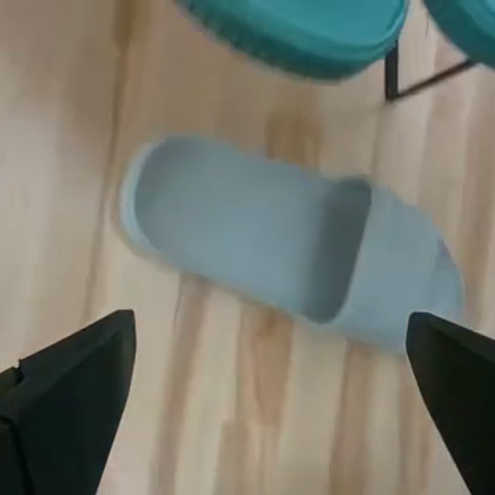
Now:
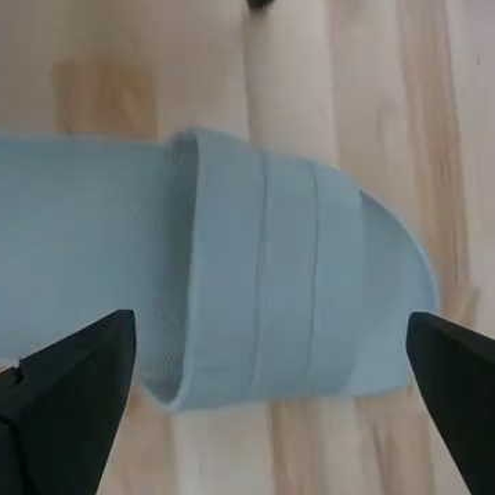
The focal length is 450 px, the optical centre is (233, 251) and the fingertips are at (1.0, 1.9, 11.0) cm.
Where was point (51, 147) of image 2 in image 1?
[266, 167]
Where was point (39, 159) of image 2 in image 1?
[260, 173]
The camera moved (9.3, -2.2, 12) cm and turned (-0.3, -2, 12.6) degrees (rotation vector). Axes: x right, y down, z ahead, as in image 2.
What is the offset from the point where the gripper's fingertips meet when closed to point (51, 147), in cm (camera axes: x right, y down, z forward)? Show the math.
Same point in image 1: (266, 167)
Lens distortion: small
With the camera's turn undone = (266, 167) rotated by (0.3, 2, -12.6) degrees = (262, 157)
Disparity in x = 262 - 51 = 211 px
Pixels from centre = 262 - 233 = 29 px
Depth = (focal length * move right - pixels from centre * move ahead) / disparity = (450 * 9.3 - 29 * 12) / 211 = (4185 - 348) / 211 = 3837 / 211 = 18.2 cm
Right of the camera = (x - centre x) * depth / focal length = (51 - 233) * 18.2 / 450 = -7.4 cm
Down from the camera = (y - centre y) * depth / focal length = (147 - 251) * 18.2 / 450 = -4.2 cm
Offset = (right, down, depth) - fingertips = (-7.4, -4.2, 18.2) - (1.0, 1.9, 11.0) = (-8.4, -6.1, 7.2) cm
Between the fingers? no
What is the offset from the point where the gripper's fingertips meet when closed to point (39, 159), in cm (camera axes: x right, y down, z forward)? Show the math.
Same point in image 1: (260, 173)
Lens distortion: small
With the camera's turn undone = (260, 173) rotated by (0.3, 2, -12.6) degrees = (258, 165)
Disparity in x = 258 - 39 = 219 px
Pixels from centre = 258 - 233 = 25 px
Depth = (focal length * move right - pixels from centre * move ahead) / disparity = (450 * 9.3 - 25 * 12) / 219 = (4185 - 300) / 219 = 3885 / 219 = 17.7 cm
Right of the camera = (x - centre x) * depth / focal length = (39 - 233) * 17.7 / 450 = -7.6 cm
Down from the camera = (y - centre y) * depth / focal length = (159 - 251) * 17.7 / 450 = -3.6 cm
Offset = (right, down, depth) - fingertips = (-7.6, -3.6, 17.7) - (1.0, 1.9, 11.0) = (-8.6, -5.5, 6.7) cm
Between the fingers? no
